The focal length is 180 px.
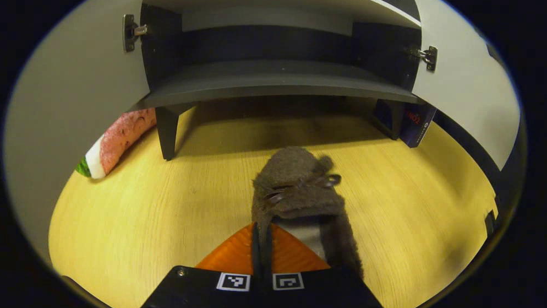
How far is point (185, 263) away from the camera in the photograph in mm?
130

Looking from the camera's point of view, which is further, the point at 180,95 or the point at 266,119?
the point at 266,119

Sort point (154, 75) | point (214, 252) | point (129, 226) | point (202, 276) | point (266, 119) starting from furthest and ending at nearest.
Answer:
point (266, 119), point (154, 75), point (129, 226), point (214, 252), point (202, 276)

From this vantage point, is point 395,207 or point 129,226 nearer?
point 129,226

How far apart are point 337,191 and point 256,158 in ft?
0.417

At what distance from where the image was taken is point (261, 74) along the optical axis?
0.230 metres

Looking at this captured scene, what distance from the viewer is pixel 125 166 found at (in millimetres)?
223

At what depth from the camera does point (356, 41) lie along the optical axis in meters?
0.365

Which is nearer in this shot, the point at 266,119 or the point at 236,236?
the point at 236,236

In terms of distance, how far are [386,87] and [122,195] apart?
0.463m

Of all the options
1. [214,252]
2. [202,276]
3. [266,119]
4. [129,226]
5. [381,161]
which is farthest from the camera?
[266,119]

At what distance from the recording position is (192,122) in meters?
0.333

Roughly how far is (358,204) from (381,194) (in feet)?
0.156

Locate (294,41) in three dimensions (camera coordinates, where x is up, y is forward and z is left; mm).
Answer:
(341, 380, -61)

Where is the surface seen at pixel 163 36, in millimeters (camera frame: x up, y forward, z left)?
(235, 195, 186)

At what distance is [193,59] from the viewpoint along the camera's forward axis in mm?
364

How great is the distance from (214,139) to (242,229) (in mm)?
204

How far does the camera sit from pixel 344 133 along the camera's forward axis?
32.8 centimetres

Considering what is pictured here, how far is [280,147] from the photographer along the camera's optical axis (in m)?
0.283

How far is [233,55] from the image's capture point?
38.7 cm

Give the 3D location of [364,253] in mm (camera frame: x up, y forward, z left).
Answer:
(-125, 149, -104)

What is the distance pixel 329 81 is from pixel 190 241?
282 millimetres

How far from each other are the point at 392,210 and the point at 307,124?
0.237 metres
